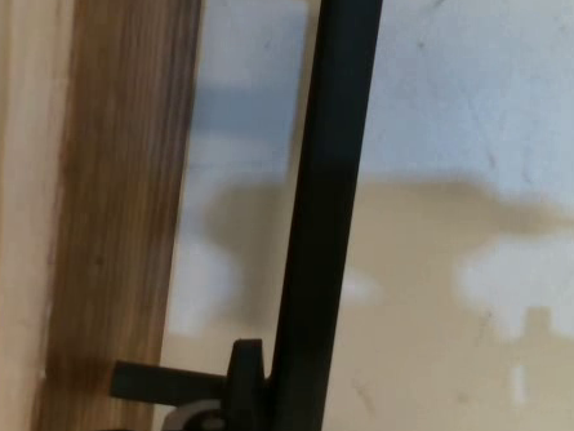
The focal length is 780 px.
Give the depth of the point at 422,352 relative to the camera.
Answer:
26.1 cm.
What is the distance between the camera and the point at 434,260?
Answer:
25.9 cm.
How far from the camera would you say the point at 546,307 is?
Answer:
25.6 cm.
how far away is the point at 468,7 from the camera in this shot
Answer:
25.4 cm.
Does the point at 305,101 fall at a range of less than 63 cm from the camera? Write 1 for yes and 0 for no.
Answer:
1
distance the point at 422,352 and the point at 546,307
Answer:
4.3 cm.
